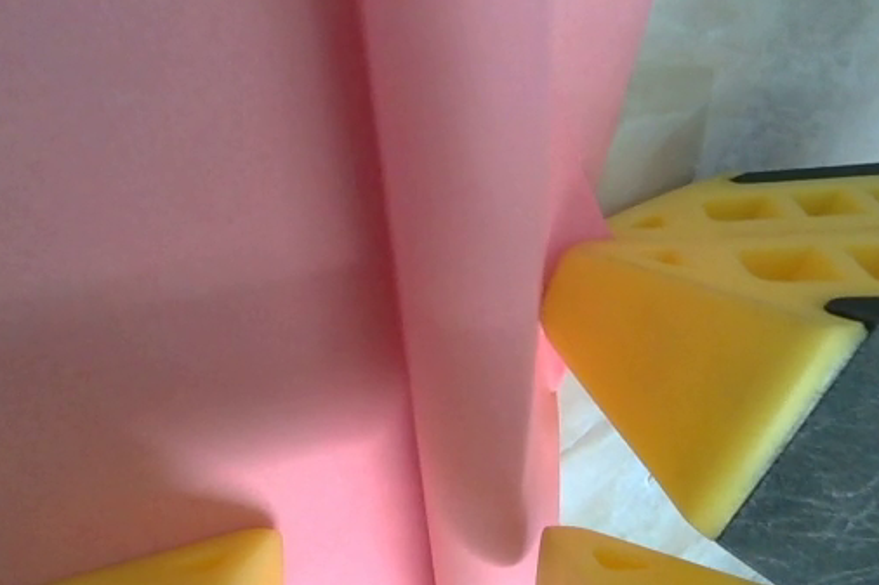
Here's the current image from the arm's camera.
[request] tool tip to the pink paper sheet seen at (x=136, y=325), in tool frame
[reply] left: 2.6 cm, up: 4.2 cm, back: 1.2 cm
